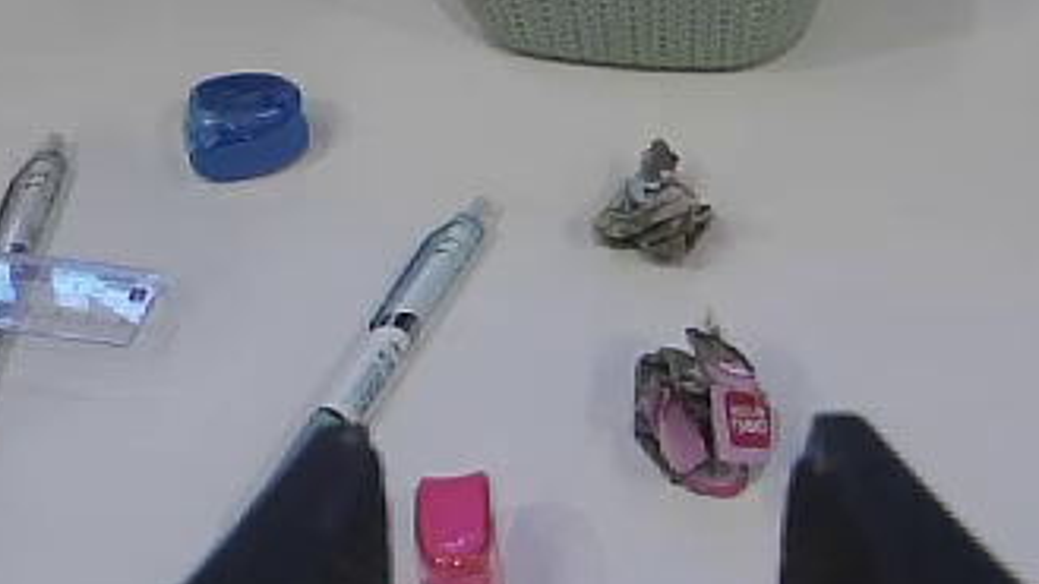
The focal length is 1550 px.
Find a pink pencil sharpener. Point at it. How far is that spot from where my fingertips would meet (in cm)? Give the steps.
Where the fingertips would meet: at (575, 463), depth ≈ 12.1 cm
Pink pencil sharpener: at (453, 506), depth ≈ 37.8 cm
Ahead = object depth - fingertip depth = 37.8 - 12.1 = 25.7 cm
Right of the fingertips ≈ -3.2 cm
Down from the fingertips ≈ 6.4 cm
Straight-line distance = sqrt(ahead^2 + right^2 + down^2) = sqrt(25.7^2 + (-3.2)^2 + 6.4^2) = 26.7 cm
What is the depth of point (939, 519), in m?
0.100
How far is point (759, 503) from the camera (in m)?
0.419
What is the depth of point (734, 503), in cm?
41.9
